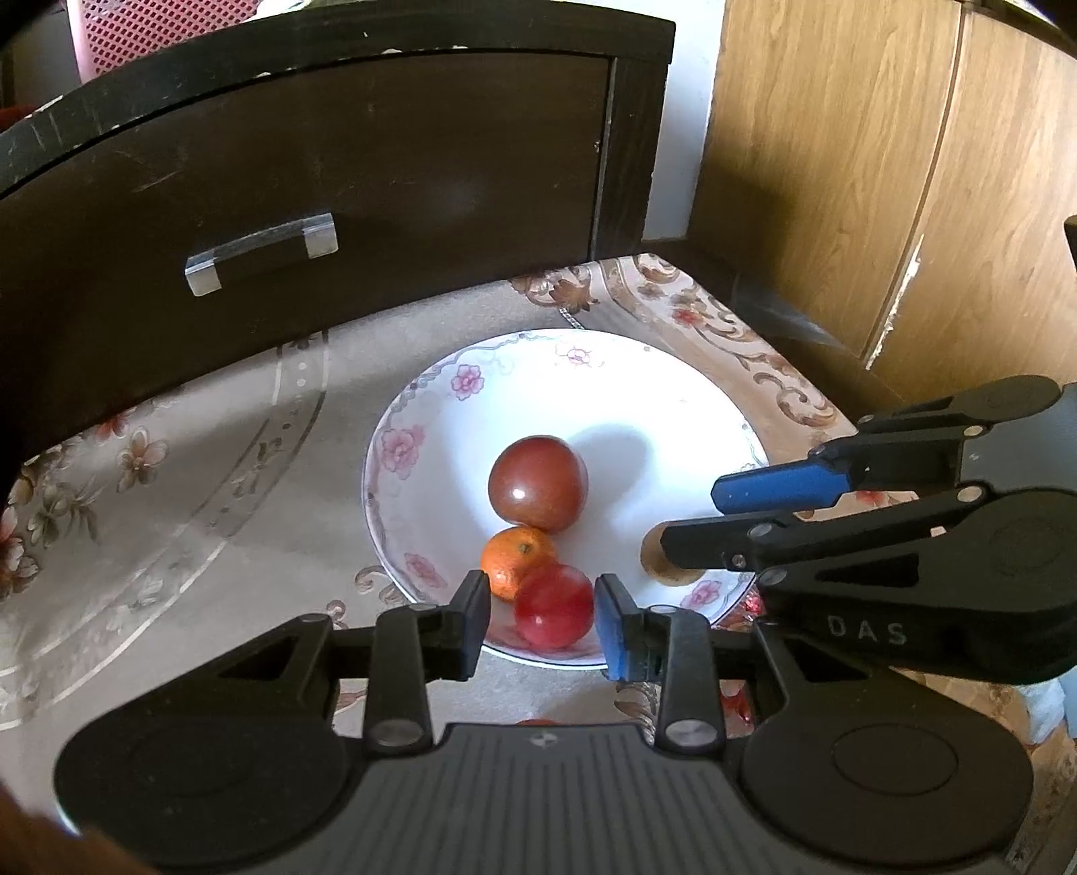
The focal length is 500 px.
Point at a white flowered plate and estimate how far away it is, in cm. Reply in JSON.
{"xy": [652, 429], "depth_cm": 26.1}
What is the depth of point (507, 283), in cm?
33.7
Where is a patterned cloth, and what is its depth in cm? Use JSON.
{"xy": [203, 517], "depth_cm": 22.4}
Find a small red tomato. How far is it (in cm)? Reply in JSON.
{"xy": [536, 487], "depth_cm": 20.1}
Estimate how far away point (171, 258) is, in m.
0.210
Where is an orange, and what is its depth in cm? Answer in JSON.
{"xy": [513, 551], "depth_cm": 19.1}
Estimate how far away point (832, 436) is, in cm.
27.9
